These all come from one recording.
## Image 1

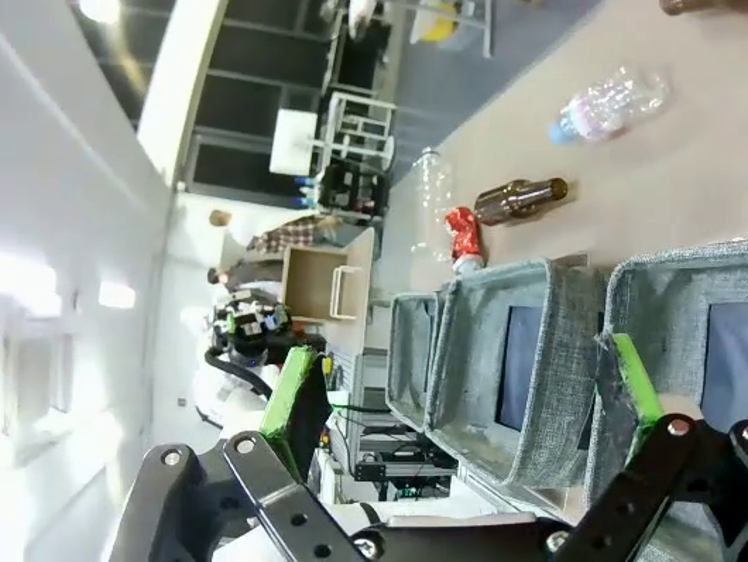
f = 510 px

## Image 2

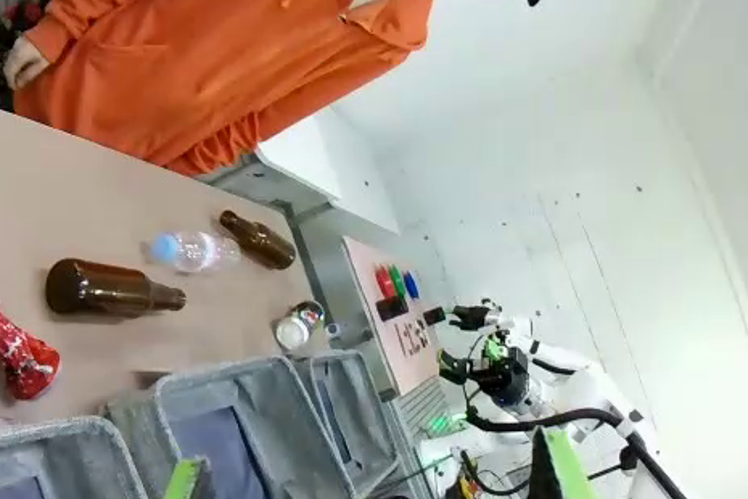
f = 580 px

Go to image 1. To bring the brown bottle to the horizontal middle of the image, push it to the left.
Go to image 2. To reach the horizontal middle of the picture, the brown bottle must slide right.
